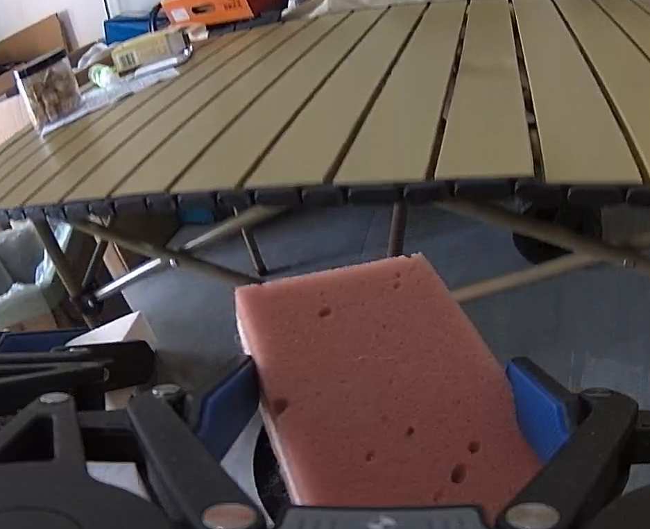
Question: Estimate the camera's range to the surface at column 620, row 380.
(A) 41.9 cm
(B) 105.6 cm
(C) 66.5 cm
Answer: (C)

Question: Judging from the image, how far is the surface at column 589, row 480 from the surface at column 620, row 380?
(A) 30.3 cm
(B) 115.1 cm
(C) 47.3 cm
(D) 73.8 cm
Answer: (D)

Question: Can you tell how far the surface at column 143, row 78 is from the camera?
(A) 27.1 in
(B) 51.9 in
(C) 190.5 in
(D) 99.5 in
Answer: (A)

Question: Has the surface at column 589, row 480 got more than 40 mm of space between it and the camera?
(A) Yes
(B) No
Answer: (A)

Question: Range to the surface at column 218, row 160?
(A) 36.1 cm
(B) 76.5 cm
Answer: (A)

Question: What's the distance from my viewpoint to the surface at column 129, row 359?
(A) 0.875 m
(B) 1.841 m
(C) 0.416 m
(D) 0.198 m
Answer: (D)

